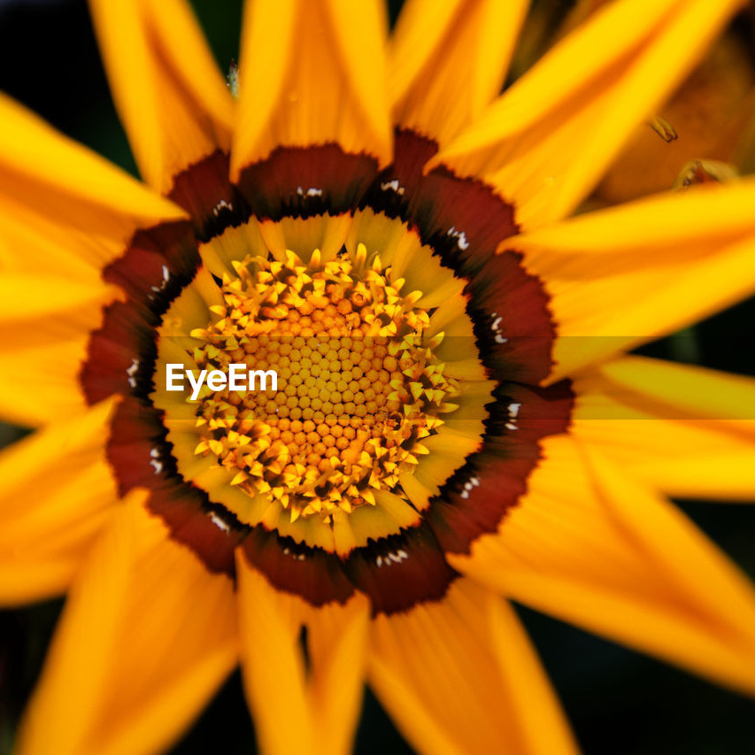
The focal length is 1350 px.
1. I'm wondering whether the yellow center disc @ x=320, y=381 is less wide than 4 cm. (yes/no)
Yes.
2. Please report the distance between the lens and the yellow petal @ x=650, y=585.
Around 8.5 cm.
